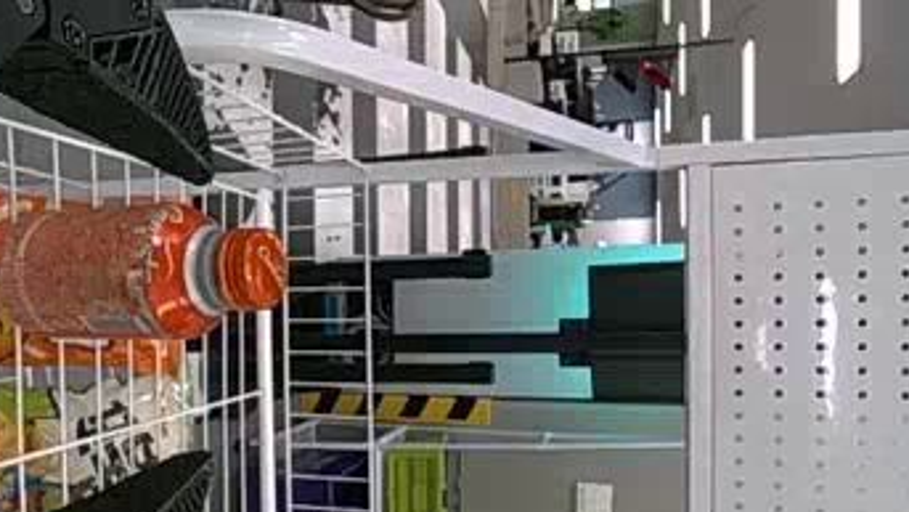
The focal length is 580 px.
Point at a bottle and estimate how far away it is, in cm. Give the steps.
Position in the image: (133, 271)
Edge pixels: (140, 205), (140, 338)
Apparent size = 338 - 205 = 133 px
Physical size ≈ 6.1 cm
Distance from the camera = focal length · physical size / apparent size = 580 · 6.1 / 133 = 26.6 cm
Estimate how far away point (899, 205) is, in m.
0.37
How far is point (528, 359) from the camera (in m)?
2.12
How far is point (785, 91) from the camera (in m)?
4.49
